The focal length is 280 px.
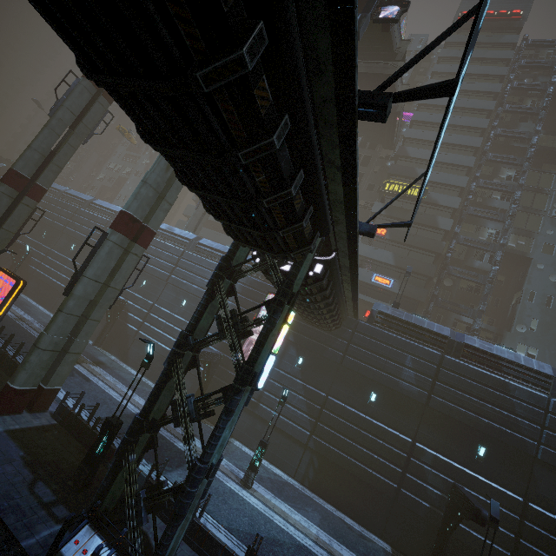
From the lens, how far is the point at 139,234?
48.1ft

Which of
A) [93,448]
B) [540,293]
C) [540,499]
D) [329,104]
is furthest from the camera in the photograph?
[540,293]

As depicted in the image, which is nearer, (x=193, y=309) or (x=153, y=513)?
(x=153, y=513)

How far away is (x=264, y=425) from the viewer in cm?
2070

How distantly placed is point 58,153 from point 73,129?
6.38 feet

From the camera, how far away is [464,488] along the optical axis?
16141 millimetres

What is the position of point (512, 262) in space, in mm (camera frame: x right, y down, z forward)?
(27950, -1815, 33188)

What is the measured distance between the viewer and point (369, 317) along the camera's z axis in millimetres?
21562

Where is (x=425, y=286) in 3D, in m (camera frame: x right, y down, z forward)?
(16.02, 0.90, 30.25)

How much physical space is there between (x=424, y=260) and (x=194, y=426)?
92.5 ft

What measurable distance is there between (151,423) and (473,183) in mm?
39927

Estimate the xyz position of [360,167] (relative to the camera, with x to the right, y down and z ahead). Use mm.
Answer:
(11517, -15539, 39000)

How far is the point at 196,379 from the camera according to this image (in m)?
23.3

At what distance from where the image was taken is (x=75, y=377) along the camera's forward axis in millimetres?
18297

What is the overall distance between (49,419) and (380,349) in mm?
19517

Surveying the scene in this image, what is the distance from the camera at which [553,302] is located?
2895 cm

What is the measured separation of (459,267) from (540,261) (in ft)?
26.1

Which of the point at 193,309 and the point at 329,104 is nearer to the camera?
the point at 329,104

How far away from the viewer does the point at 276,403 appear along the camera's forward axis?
819 inches

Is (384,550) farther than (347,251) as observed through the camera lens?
Yes

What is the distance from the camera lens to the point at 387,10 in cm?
1620

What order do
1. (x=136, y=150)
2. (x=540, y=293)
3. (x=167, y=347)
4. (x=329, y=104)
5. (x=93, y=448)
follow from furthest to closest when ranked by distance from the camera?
(x=136, y=150) > (x=540, y=293) > (x=167, y=347) > (x=93, y=448) > (x=329, y=104)

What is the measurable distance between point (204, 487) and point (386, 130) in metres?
40.4
